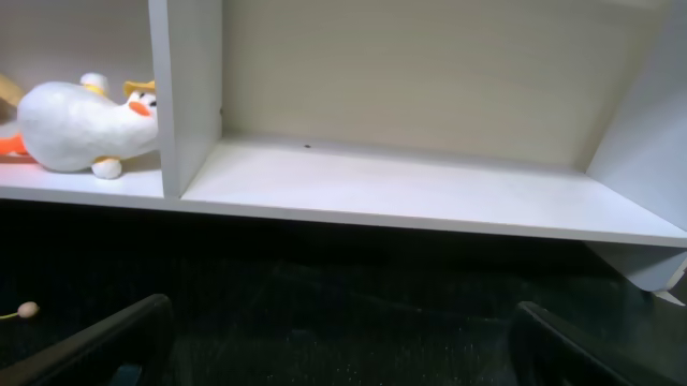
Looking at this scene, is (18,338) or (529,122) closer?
(18,338)

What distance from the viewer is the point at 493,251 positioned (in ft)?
1.529

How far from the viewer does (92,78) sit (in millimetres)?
333

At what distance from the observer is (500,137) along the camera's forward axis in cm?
51.3

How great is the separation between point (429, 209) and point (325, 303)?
0.450ft

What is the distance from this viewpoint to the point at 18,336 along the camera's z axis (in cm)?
26.9

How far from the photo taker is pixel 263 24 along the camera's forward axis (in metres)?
0.426

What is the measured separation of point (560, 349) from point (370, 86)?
43.1 cm

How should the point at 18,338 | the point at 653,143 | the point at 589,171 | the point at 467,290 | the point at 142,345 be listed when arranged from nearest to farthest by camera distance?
1. the point at 142,345
2. the point at 18,338
3. the point at 467,290
4. the point at 653,143
5. the point at 589,171

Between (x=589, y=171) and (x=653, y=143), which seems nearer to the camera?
(x=653, y=143)

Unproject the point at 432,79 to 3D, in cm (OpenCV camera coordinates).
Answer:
(12.1, -15.6, 46.9)

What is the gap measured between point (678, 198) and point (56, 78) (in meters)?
0.746

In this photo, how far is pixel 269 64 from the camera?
44.7 cm

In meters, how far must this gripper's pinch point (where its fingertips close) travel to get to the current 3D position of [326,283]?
0.276

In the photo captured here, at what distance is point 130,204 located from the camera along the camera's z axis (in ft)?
0.977

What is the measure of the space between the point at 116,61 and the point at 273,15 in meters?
0.196

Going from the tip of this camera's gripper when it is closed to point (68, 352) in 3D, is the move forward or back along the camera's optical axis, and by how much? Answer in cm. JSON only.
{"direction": "back", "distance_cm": 3.4}

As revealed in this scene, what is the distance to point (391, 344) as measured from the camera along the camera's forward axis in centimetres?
30.7

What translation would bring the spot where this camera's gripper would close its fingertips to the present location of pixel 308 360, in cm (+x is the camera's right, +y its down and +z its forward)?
(-2.7, 10.2, 18.2)

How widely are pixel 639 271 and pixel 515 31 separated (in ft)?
1.112

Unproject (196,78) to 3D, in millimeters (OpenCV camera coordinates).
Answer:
(-136, -111, 330)

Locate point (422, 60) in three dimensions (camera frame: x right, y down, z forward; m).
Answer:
(0.105, -0.177, 0.457)

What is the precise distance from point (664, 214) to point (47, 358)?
0.556m

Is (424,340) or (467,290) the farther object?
(467,290)

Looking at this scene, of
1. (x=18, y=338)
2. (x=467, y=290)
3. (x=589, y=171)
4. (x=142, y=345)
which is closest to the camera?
(x=142, y=345)

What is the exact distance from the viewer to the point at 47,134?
29.6 cm

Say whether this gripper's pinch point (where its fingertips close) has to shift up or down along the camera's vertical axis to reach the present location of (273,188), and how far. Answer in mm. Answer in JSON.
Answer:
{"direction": "up", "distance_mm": 39}
